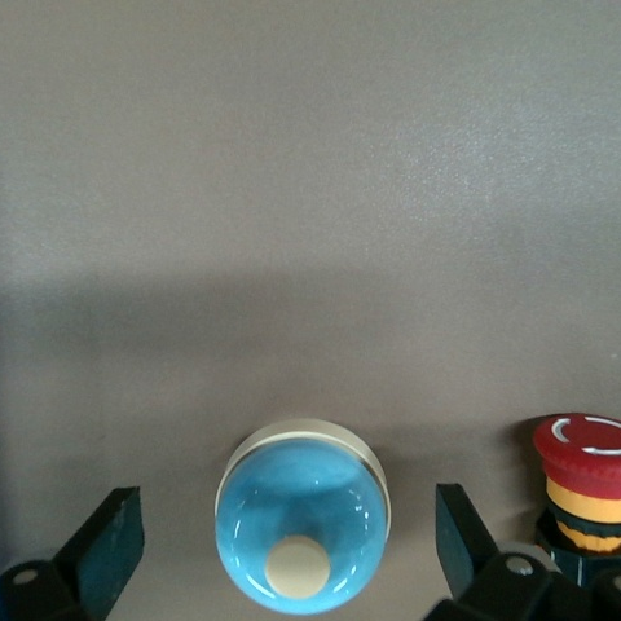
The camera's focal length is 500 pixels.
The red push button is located 98 mm from the end effector's fingertips.
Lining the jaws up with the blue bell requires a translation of 5 mm right and 4 mm down.
